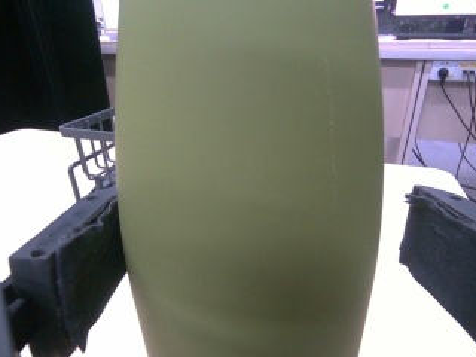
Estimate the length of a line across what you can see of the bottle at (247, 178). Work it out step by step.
Actual size: about 5.1 cm
Endpoints: (118, 178), (383, 178)
Apparent size = 383 - 118 = 265 px
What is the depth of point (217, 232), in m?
0.06
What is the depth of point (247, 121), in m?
0.05
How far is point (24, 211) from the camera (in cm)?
37.2
